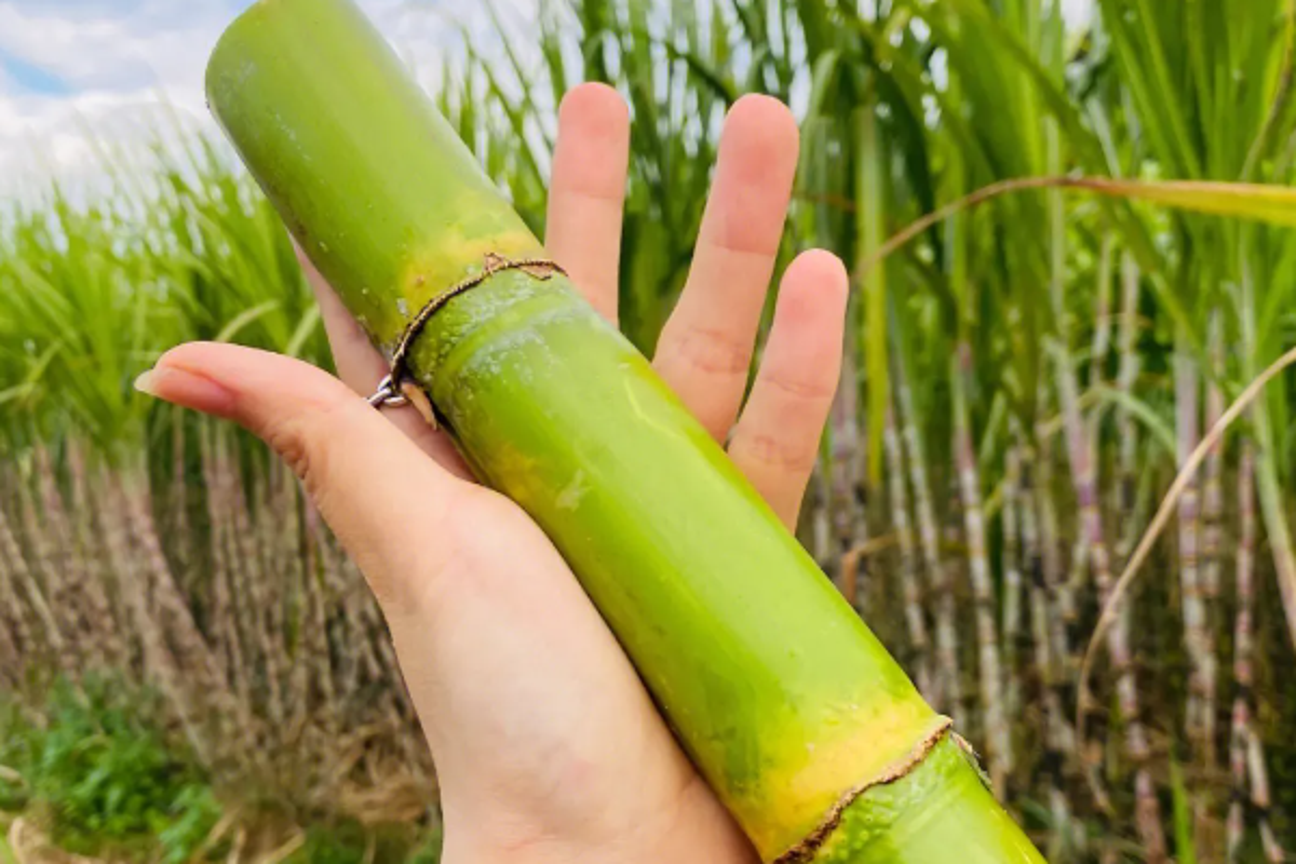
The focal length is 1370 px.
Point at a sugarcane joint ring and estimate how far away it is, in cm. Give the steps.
Pixel: (439, 303)
Endpoints: (368, 398), (545, 258)
Size in the image = sqrt((545 - 368)**2 + (398 - 258)**2) = 226 px
Actual size ~ 4.3 cm
Depth = focal length * actual size / size in the image = 1370 * 4.3 / 226 = 26.1 cm
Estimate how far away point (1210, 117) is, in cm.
29.6
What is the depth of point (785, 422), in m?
0.310
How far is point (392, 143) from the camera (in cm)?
24.8
